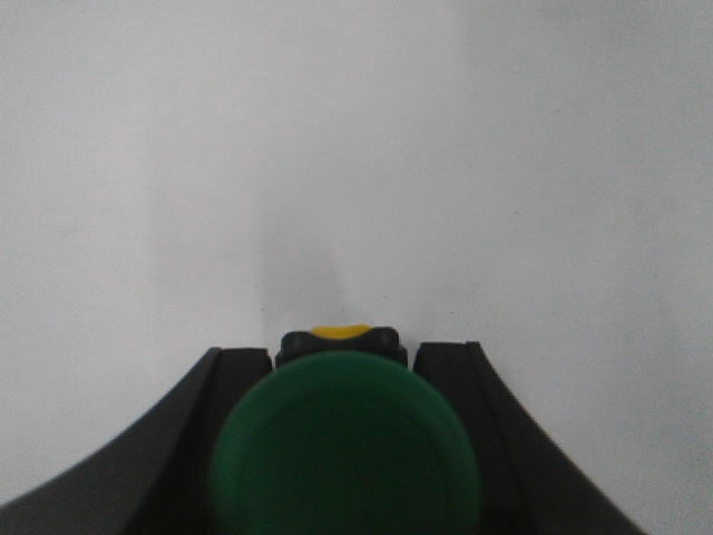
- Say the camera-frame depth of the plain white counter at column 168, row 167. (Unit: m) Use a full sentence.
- The plain white counter at column 168, row 167 appears at a camera distance of 0.162 meters.
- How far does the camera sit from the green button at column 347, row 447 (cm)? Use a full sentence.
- From the lens, the green button at column 347, row 447 is about 7.6 centimeters away.
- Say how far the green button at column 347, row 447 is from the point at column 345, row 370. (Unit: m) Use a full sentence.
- Between the green button at column 347, row 447 and the point at column 345, row 370, the distance is 0.011 meters.
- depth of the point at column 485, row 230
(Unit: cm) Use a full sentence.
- In camera coordinates, the point at column 485, row 230 has a depth of 15.9 centimeters.
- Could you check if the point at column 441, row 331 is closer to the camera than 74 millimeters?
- No
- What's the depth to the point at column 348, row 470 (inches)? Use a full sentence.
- Relative to the camera, the point at column 348, row 470 sits at a depth of 2.9 inches.
